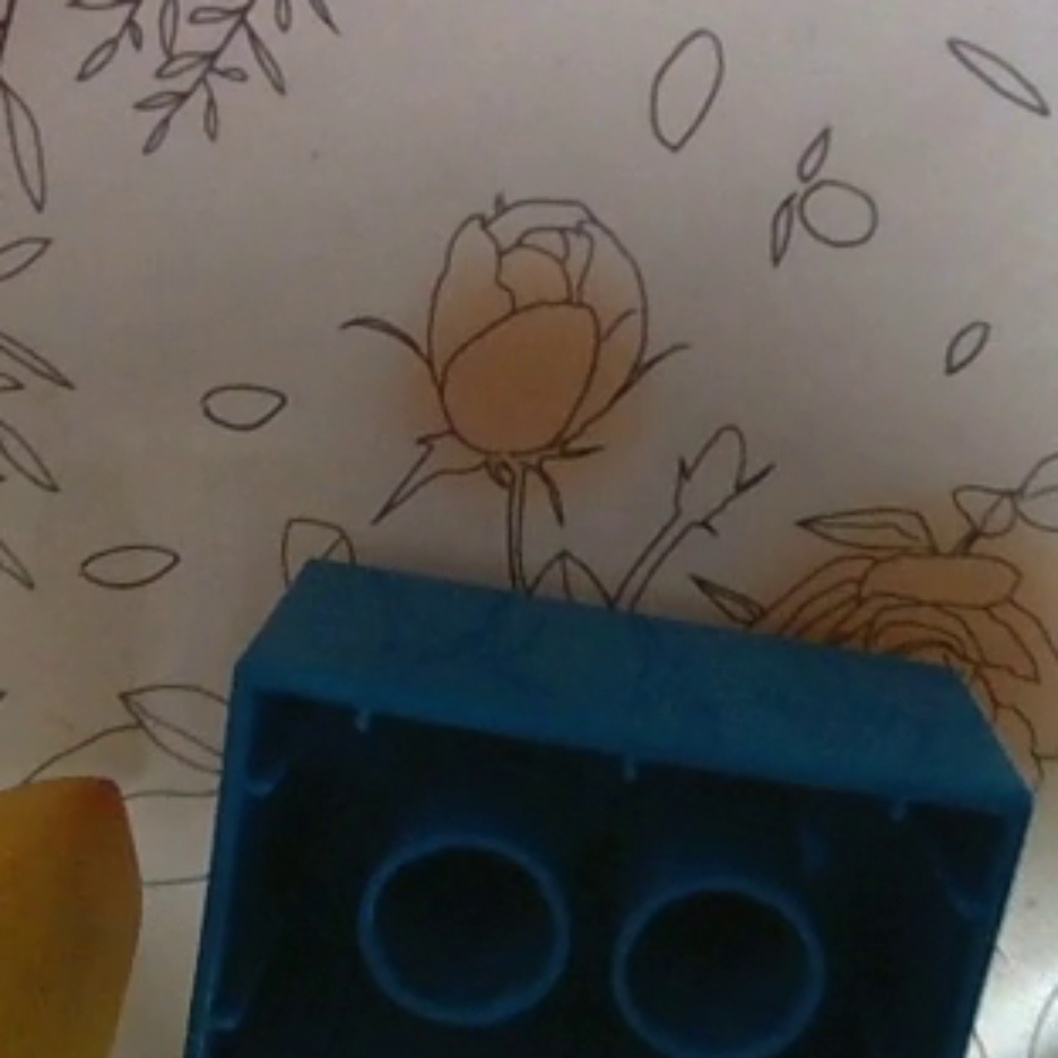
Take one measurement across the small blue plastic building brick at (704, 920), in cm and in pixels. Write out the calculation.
Physical span ≈ 4.7 cm
Endpoints: (216, 854), (989, 959)
Span in the image = √((989 − 216)² + (959 − 854)²) = 780 px
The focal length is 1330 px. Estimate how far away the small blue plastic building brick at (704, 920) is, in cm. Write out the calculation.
Distance = focal length × physical span ÷ span in the image = 1330 × 4.7 ÷ 780 = 8.0 cm
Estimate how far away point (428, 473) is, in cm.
9.9
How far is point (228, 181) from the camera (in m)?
0.10
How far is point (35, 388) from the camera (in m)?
0.10
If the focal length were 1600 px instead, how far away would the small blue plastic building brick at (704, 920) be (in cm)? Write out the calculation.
Distance = focal length × physical span ÷ span in the image = 1600 × 4.7 ÷ 780 = 9.6 cm
